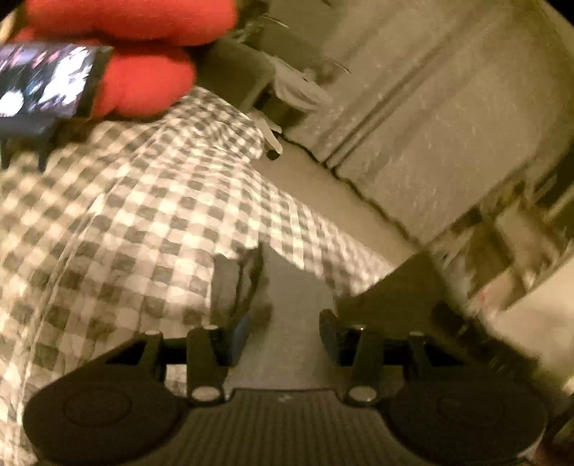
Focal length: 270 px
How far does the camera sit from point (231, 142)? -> 52.1 cm
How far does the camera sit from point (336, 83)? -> 148.4 cm
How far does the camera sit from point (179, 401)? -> 5.7 cm
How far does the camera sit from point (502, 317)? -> 140.8 cm
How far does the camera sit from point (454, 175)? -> 175.3 cm
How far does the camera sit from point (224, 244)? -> 27.5 cm
